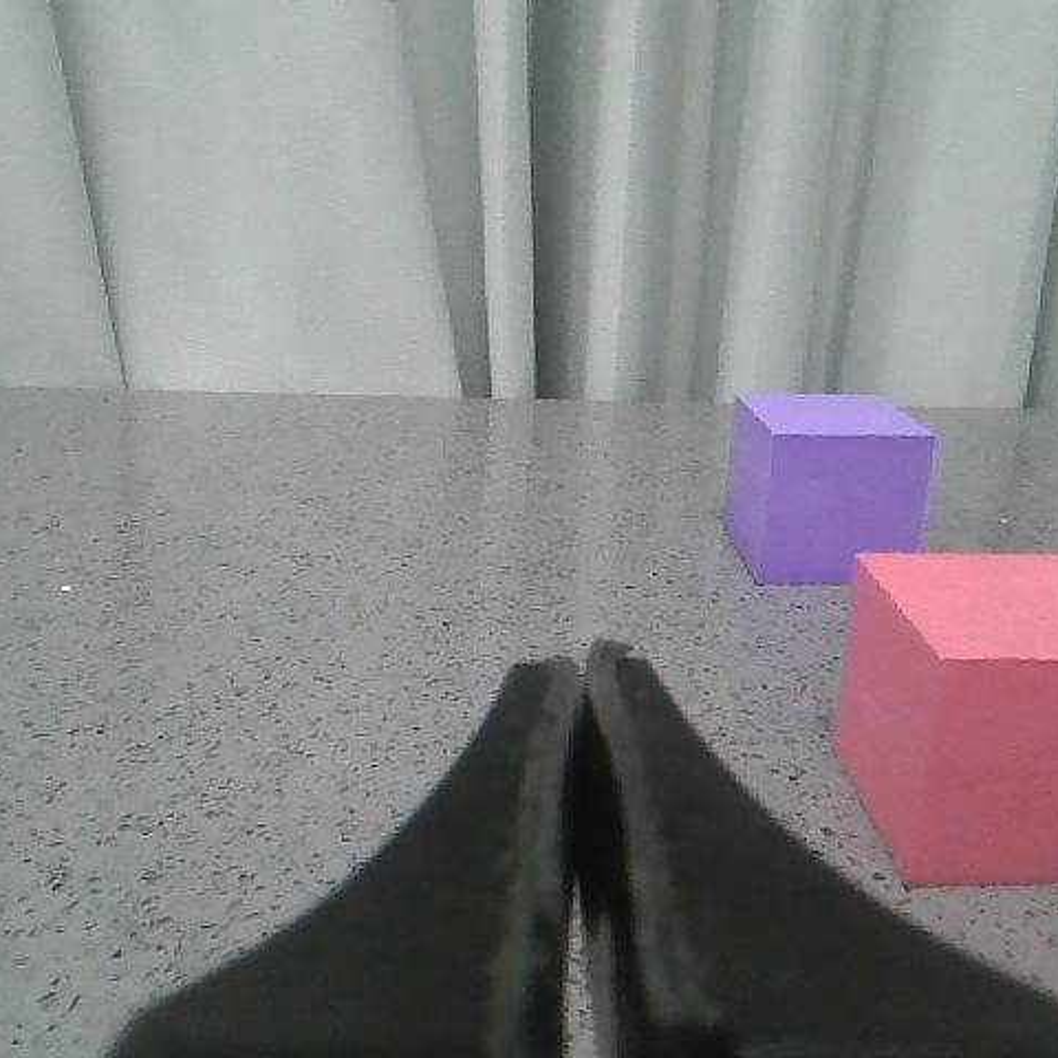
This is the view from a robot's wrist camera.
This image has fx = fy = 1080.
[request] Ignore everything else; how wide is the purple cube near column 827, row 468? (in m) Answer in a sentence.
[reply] Width-wise, the purple cube near column 827, row 468 comes in at 0.079 meters.
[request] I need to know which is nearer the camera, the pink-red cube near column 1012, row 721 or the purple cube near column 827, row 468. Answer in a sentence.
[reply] Between the pink-red cube near column 1012, row 721 and the purple cube near column 827, row 468, the lens is nearest to the pink-red cube.
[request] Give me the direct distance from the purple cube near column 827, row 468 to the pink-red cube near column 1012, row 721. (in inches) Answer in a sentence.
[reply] The distance of the purple cube near column 827, row 468 from the pink-red cube near column 1012, row 721 is about 6.6 inches.
